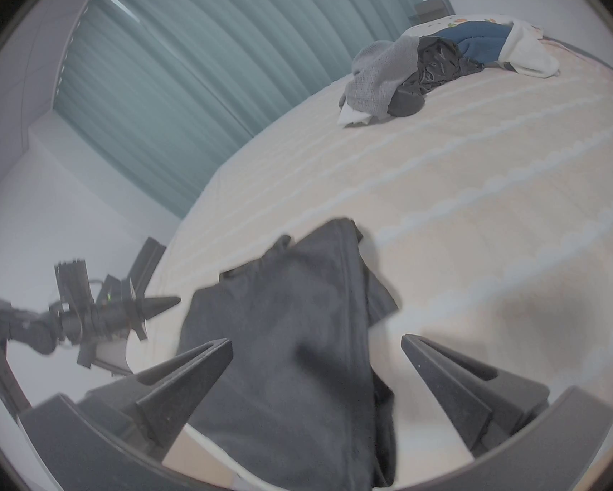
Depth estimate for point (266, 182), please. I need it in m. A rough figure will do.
approximately 0.42 m
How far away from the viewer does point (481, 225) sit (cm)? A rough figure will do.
approximately 11 cm
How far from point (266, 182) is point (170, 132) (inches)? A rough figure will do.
approximately 70 in
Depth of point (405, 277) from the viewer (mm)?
approximately 129 mm
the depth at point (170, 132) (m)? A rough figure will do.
approximately 1.35 m
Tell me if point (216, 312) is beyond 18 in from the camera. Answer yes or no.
no
